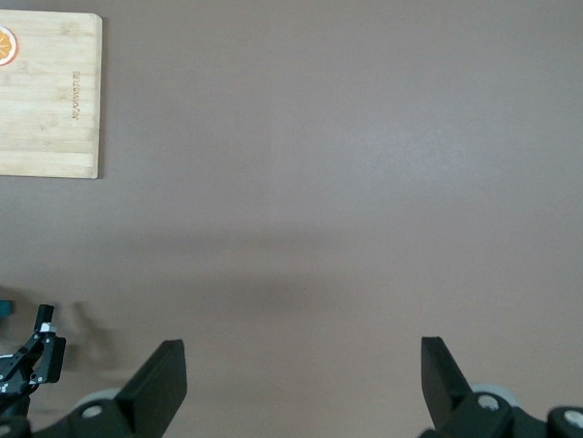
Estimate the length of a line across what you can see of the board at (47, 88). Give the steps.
Real span ≈ 23.8 cm
Endpoints: (45, 176), (50, 13)
Span in the image = sqrt((50 - 45)^2 + (176 - 13)^2) = 163 px
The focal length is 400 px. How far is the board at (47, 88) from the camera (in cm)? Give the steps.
Depth = focal length * real span / span in the image = 400 * 23.8 / 163 = 58.4 cm
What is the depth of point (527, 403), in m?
0.592
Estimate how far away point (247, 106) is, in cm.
59.1
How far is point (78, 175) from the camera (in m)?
0.584
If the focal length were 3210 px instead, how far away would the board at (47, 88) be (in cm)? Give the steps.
Depth = focal length * real span / span in the image = 3210 * 23.8 / 163 = 468.7 cm
